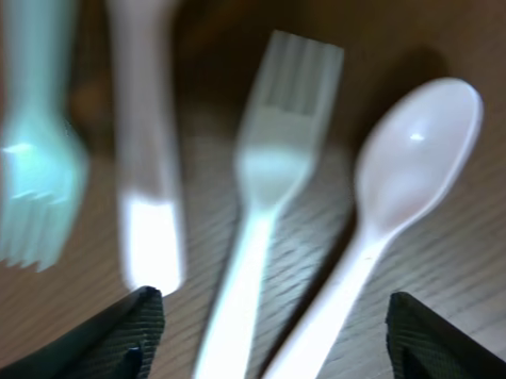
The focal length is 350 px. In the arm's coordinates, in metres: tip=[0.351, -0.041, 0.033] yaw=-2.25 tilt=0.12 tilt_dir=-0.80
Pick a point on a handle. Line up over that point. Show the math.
Handle: at (227, 342)
Going straight down, the gripper lands at: (271, 244)
Gap right in the picture ≈ -0.020 m
Gap up in the picture ≈ -0.050 m
Picture right, in the arm's axes = (cos(yaw), sin(yaw)) = (cos(-2.25), sin(-2.25)) = (-0.628, -0.778)
Picture up, in the arm's axes = (-sin(yaw), cos(yaw)) = (0.778, -0.628)
Move = gap right × picture right + gap up × picture up = -0.020 × (-0.628, -0.778) + (-0.050) × (0.778, -0.628) = (-0.026, 0.047) m
Goal = tip + move = (0.351, -0.041) + (-0.026, 0.047) = (0.325, 0.006) m
Distance to move = √((-0.026)² + 0.047²) = 0.054 m
Lined up to begin with (within 0.02 m)? 0.054 ≥ 0.02, so no
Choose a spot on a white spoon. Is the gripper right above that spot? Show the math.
White spoon: at (417, 149)
Going straight down, the gripper lands at: (271, 244)
Gap right in the picture ≈ 0.051 m
Gap up in the picture ≈ 0.039 m
Picture right, in the arm's axes = (cos(yaw), sin(yaw)) = (cos(-2.25), sin(-2.25)) = (-0.628, -0.778)
Picture up, in the arm's axes = (-sin(yaw), cos(yaw)) = (0.778, -0.628)
Move = gap right × picture right + gap up × picture up = 0.051 × (-0.628, -0.778) + 0.039 × (0.778, -0.628) = (-0.002, -0.064) m
Goal = tip + move = (0.351, -0.041) + (-0.002, -0.064) = (0.349, -0.105) m
Distance to move = √((-0.002)² + (-0.064)²) = 0.064 m
Lined up (within 0.02 m)? 0.064 ≥ 0.02, so no
